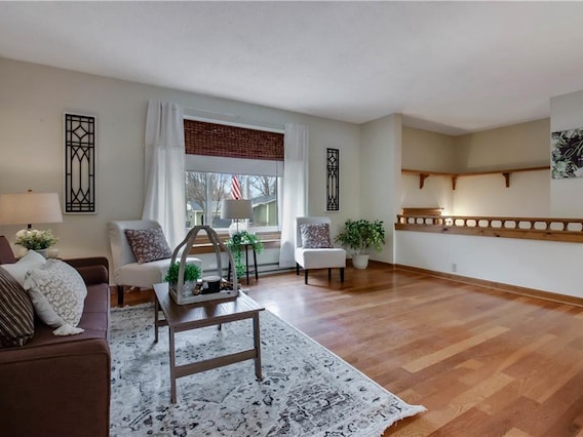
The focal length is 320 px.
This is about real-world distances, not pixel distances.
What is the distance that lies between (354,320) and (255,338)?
1.30 metres

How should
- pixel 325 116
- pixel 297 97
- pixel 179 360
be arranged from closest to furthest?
pixel 179 360, pixel 297 97, pixel 325 116

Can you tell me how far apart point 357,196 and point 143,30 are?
429cm

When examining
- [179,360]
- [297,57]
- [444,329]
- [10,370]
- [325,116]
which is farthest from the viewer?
[325,116]

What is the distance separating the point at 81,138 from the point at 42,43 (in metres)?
1.00

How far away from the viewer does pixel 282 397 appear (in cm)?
181

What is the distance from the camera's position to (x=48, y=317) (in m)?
1.52

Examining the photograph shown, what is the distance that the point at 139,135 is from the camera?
162 inches

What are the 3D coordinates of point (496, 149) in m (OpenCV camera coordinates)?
(4.13, -1.40, 6.24)

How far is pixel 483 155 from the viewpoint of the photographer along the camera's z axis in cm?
648

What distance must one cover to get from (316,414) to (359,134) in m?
5.22

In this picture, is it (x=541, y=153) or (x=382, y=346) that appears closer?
(x=382, y=346)

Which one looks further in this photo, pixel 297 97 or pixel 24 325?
pixel 297 97

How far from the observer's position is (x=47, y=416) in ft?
3.76

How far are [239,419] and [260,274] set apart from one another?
334 cm

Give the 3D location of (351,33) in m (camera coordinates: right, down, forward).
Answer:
(0.54, -1.66, 2.82)

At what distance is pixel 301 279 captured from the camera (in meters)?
4.67

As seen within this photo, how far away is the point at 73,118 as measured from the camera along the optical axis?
3739mm

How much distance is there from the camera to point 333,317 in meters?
3.09

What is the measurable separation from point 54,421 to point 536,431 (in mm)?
2092

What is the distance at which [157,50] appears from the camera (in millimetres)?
3214

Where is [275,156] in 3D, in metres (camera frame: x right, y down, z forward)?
(-0.25, -1.00, 5.12)

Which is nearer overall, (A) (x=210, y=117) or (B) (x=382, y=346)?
(B) (x=382, y=346)
